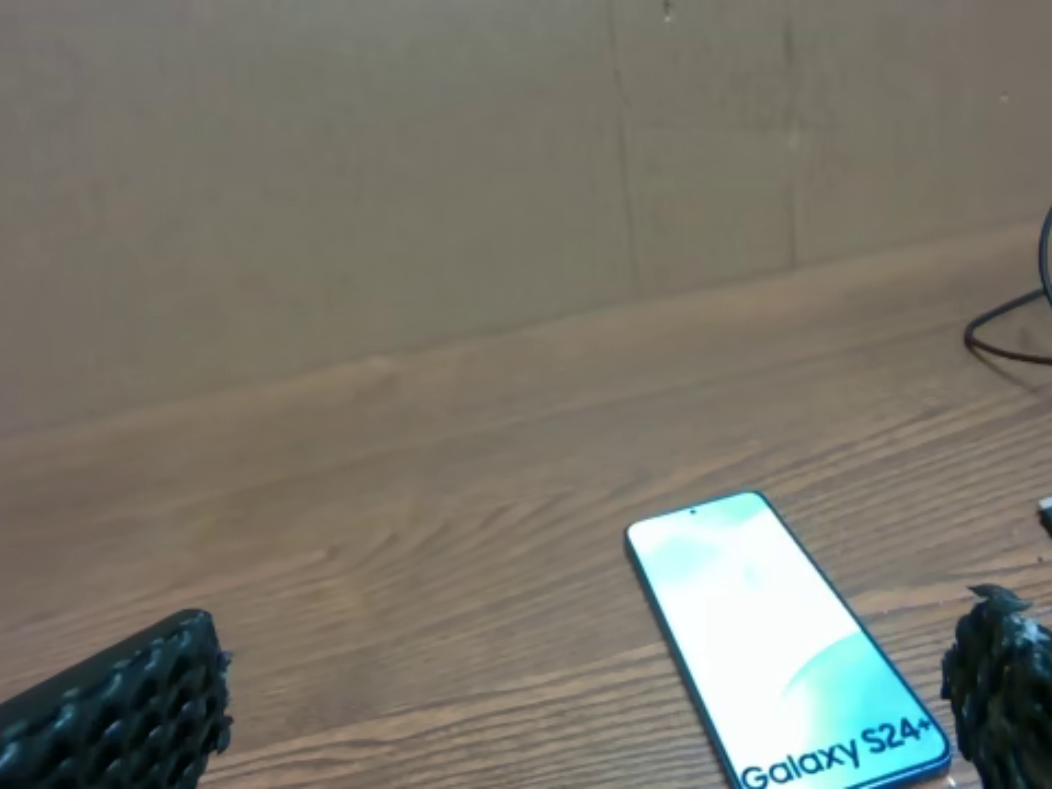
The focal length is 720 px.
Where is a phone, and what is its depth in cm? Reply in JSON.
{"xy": [816, 719], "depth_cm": 25.2}
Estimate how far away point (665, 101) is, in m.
0.573
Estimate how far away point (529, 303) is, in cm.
62.4
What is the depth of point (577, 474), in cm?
41.5
